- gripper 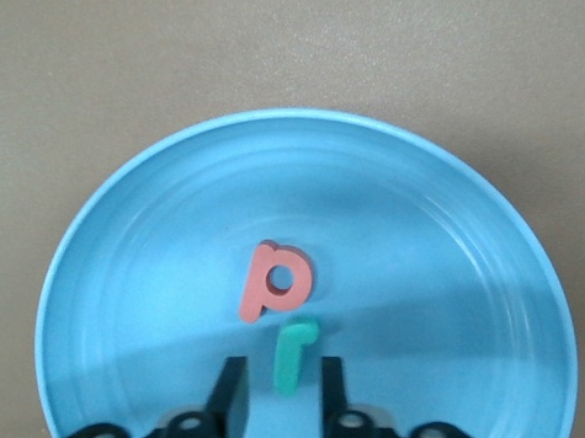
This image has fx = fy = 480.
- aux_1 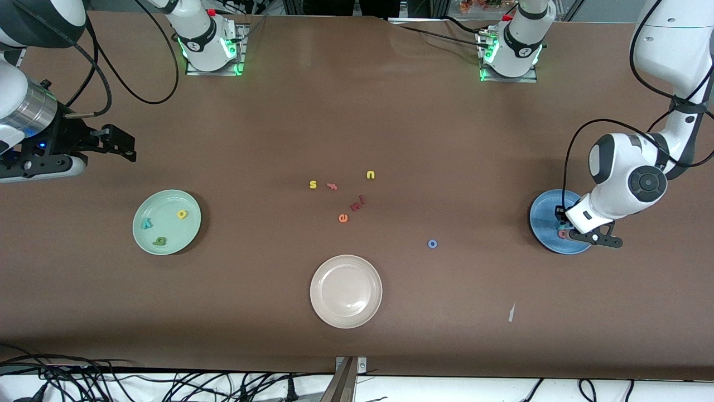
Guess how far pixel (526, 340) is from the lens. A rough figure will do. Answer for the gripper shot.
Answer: Roughly 169 millimetres from the viewpoint.
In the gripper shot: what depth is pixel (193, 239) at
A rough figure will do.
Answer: The camera is 186 millimetres from pixel (193, 239).
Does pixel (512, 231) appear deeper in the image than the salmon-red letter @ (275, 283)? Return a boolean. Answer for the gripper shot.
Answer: False
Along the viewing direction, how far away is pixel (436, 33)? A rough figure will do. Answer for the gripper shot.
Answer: It's 168 millimetres away.
